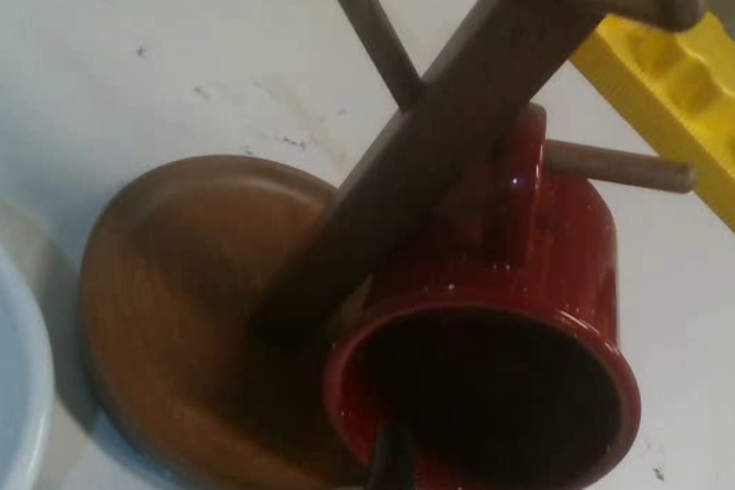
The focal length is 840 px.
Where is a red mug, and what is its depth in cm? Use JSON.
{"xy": [512, 350], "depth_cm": 31.3}
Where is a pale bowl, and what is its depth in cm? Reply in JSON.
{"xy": [11, 390], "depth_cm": 22.1}
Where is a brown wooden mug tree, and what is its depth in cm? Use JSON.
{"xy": [456, 115], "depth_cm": 22.2}
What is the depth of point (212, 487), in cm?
27.9
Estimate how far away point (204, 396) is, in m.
0.287
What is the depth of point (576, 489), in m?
0.278
